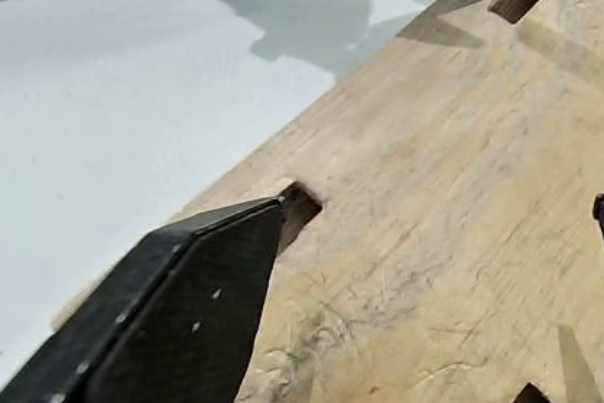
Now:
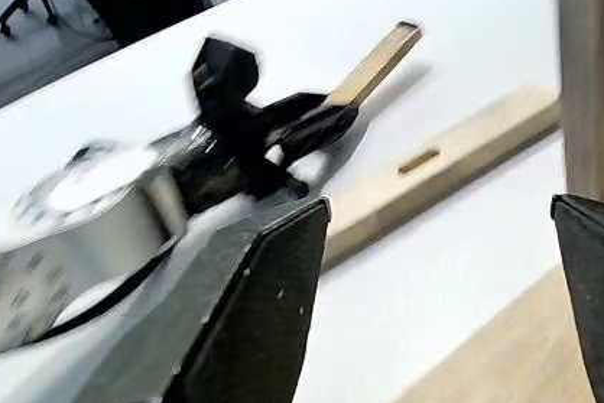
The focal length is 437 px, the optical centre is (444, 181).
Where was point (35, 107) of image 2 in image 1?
out of view
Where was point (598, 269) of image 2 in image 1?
on the gripper
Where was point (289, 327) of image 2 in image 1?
on the gripper
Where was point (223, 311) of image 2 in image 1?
on the gripper
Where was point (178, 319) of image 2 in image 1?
on the gripper
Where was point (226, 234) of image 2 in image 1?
on the gripper
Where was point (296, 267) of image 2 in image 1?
on the gripper
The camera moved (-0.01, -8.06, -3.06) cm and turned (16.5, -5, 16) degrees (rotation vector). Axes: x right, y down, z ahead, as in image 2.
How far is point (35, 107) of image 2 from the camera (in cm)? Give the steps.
Same point in image 1: out of view, so can't triangulate
Depth by eye ≈ 49.5 cm
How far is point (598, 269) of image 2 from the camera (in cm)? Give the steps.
Same point in image 1: it moves with the camera, so can't triangulate
Depth by eye ≈ 7.8 cm
